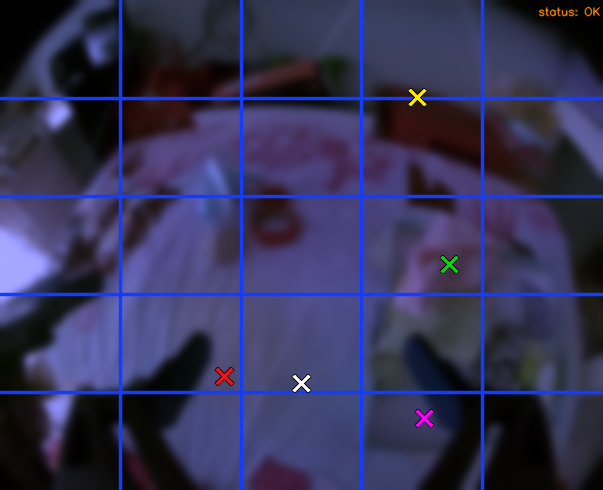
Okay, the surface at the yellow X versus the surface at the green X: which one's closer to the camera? The surface at the green X
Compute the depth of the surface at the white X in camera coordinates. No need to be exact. 19 cm
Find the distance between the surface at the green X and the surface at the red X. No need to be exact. 23 cm
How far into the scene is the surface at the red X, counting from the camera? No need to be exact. 19 cm
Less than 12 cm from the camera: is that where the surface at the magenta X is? No
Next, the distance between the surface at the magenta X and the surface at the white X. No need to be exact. 13 cm
